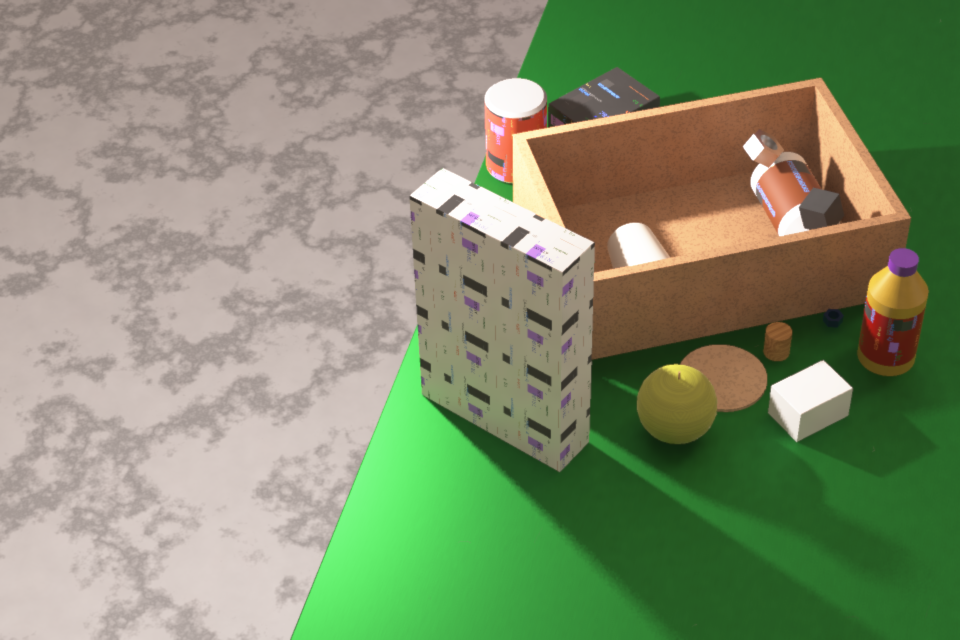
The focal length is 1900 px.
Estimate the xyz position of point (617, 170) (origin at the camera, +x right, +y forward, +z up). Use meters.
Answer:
(0.163, 2.260, 0.178)

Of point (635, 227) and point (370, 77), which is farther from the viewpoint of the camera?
point (370, 77)

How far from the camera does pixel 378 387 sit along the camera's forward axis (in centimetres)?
334.0

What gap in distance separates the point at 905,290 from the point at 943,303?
173 mm

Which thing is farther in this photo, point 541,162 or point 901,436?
point 541,162

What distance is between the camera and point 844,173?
7.258ft

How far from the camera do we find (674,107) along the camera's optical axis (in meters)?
2.23

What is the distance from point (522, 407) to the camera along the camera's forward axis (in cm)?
196.1

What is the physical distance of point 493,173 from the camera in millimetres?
2318

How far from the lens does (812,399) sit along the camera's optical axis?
199.5 centimetres

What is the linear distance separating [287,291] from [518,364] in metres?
1.65

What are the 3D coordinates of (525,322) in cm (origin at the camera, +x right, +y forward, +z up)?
(4.5, 187.0, -0.2)

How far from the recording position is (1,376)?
3378 mm

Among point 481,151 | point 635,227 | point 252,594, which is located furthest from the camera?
point 481,151

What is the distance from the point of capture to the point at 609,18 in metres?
2.55

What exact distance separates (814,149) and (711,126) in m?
0.14

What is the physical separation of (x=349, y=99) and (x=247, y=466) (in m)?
1.00
